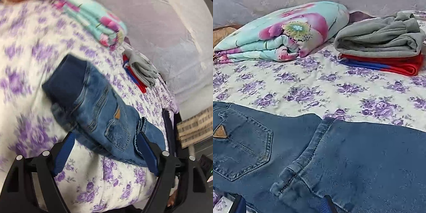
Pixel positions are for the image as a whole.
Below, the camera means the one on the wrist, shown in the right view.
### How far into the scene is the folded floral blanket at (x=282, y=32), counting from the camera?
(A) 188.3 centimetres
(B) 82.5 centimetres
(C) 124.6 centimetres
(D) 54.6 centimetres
D

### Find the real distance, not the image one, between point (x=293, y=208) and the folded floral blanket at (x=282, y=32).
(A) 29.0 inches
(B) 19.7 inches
B

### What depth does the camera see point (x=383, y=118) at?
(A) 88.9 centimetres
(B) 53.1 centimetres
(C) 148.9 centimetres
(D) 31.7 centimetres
D

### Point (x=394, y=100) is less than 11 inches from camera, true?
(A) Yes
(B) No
B

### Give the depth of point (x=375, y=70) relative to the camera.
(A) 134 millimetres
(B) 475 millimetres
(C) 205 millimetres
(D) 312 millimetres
B

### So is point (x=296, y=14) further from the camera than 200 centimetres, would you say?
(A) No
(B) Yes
A

